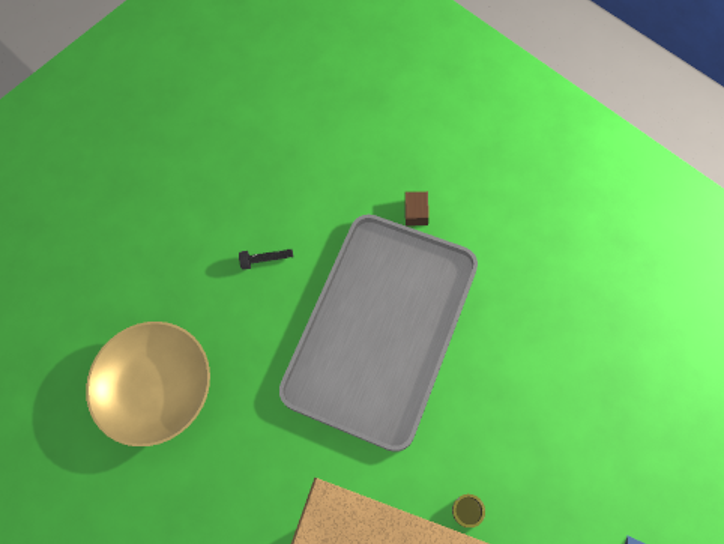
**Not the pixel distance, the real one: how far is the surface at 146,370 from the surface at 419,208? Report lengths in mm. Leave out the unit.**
379

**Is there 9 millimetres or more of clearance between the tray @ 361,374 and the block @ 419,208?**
No.

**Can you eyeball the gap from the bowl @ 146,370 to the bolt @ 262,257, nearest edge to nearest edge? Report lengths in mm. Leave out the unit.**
100

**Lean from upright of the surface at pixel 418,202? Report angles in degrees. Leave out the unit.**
90

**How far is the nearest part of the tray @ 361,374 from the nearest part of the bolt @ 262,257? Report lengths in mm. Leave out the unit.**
51

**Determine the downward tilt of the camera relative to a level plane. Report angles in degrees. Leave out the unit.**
70

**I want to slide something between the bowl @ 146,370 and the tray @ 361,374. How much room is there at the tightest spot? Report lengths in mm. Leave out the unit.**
78

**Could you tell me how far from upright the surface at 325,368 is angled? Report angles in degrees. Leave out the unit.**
90

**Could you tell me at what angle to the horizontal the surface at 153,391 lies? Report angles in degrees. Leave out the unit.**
0

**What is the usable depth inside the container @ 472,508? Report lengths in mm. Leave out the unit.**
14

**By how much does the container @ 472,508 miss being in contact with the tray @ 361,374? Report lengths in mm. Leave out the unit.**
75

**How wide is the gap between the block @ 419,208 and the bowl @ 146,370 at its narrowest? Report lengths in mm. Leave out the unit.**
285

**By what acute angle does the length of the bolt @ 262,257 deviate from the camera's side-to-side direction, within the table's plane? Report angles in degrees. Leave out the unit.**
8

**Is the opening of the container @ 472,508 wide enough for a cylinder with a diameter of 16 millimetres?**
Yes.

